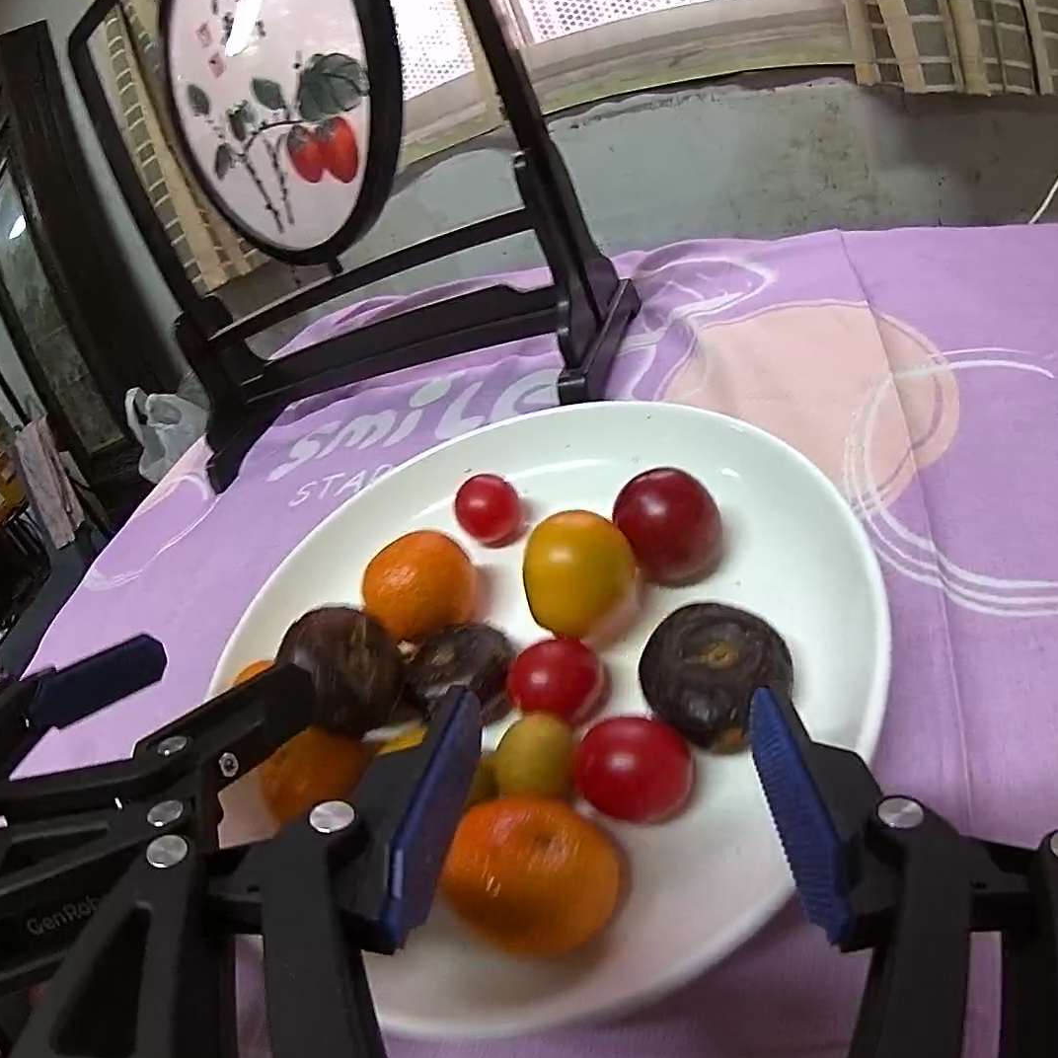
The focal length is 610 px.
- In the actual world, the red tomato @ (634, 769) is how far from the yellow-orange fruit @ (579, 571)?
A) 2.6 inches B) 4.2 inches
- A)
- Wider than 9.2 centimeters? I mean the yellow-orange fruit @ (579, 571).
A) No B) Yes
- A)
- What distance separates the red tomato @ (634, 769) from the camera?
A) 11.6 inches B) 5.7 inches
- B)
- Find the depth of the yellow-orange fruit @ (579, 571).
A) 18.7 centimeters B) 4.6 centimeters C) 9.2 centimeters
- A)
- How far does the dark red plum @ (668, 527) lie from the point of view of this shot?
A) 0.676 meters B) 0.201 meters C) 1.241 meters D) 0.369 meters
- B)
